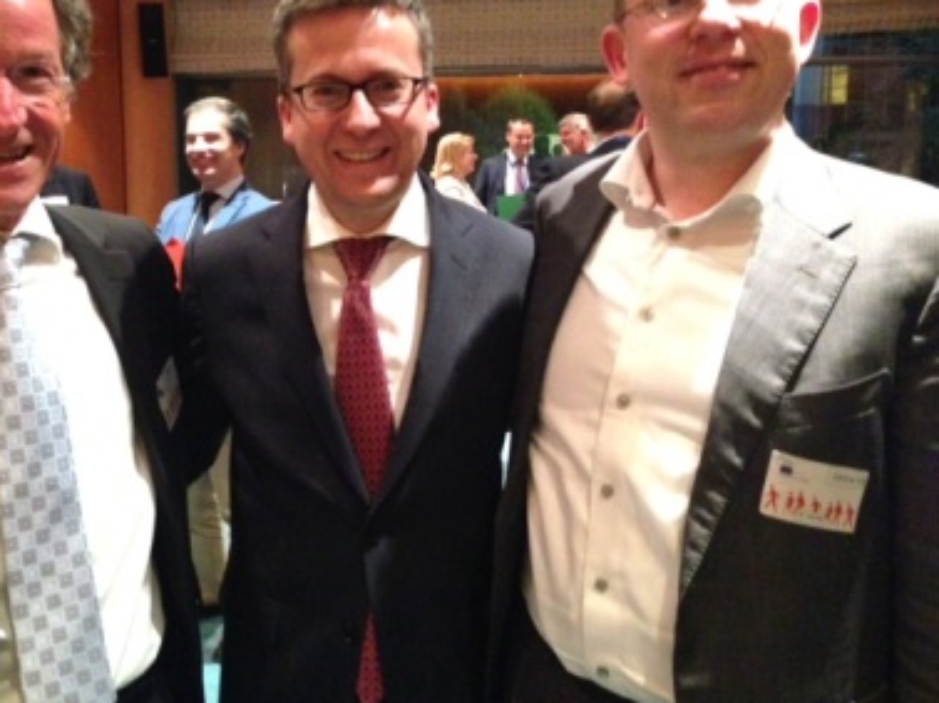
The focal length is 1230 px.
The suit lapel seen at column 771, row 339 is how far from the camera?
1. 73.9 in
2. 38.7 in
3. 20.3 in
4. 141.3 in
2.
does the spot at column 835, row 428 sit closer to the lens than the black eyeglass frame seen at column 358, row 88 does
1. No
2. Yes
2.
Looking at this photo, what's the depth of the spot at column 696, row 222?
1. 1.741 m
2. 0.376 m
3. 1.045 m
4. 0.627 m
3.
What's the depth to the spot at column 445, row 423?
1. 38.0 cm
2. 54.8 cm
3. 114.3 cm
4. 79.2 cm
3.
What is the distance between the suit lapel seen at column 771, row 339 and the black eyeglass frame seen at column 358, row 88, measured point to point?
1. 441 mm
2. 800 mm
1.
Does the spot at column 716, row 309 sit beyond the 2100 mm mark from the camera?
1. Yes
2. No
2.
